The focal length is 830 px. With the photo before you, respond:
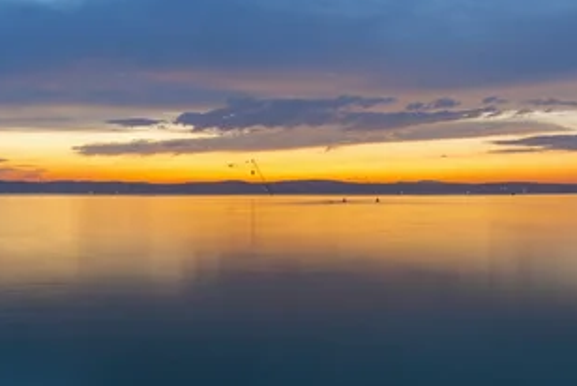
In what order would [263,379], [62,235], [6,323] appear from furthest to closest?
[62,235] > [6,323] > [263,379]

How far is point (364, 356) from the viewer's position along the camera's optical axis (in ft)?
73.8

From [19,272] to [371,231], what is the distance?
42.3m

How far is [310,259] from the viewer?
5131cm

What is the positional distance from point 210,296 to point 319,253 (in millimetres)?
21130

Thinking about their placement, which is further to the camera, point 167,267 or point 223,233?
point 223,233

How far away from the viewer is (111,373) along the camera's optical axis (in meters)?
20.4

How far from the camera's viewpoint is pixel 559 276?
40562 millimetres

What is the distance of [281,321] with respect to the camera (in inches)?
1127

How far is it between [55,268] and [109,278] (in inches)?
233

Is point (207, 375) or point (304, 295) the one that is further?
point (304, 295)

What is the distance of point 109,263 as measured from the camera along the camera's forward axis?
48.8m

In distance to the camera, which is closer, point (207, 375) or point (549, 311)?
point (207, 375)

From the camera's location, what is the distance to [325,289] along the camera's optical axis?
121 ft

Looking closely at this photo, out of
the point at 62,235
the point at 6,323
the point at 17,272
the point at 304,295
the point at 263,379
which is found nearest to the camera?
the point at 263,379

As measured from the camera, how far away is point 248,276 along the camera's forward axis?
42160 millimetres

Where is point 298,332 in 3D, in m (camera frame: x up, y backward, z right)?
(-4.47, -26.44, 0.32)

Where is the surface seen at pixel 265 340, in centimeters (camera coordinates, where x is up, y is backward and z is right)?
(-450, -2529, -72)

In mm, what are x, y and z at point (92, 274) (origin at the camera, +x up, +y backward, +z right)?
(-4245, -42875, -10160)

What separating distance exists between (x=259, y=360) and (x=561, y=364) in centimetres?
785

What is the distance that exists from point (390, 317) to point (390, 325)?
1.58 meters

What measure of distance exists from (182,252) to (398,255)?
14.6m

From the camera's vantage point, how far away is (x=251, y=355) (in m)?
23.0
